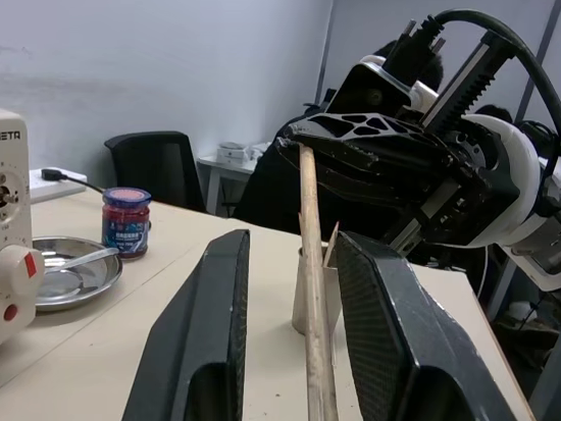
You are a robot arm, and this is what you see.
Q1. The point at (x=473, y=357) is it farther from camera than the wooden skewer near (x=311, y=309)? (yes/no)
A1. no

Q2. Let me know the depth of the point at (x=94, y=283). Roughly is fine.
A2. 42 cm

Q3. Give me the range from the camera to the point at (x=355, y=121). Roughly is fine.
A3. 18 cm

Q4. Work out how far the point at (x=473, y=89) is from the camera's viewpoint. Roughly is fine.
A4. 18 cm

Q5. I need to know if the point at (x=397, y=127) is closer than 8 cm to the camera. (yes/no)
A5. no

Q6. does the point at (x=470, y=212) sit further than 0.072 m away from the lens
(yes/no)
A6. yes

